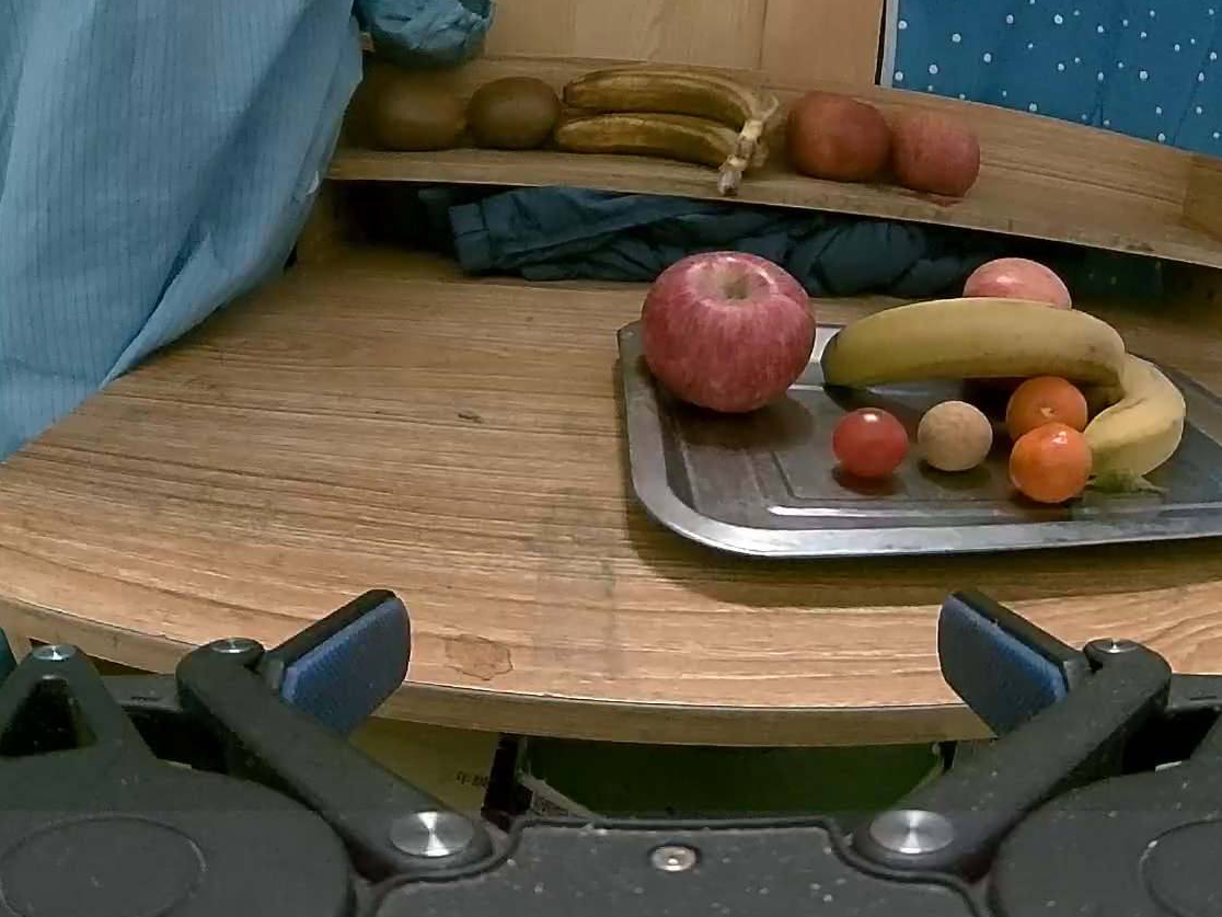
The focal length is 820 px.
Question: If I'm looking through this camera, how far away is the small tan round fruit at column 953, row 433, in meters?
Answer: Somewhere near 0.278m.

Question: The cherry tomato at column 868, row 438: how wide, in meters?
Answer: The cherry tomato at column 868, row 438: about 0.027m.

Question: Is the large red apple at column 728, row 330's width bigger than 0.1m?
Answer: No.

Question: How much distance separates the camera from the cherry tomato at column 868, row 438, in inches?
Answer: Its depth is about 10.6in.

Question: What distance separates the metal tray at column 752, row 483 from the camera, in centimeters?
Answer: About 26.8cm from the camera.

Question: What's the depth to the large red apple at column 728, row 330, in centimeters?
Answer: Maybe 28.8cm.

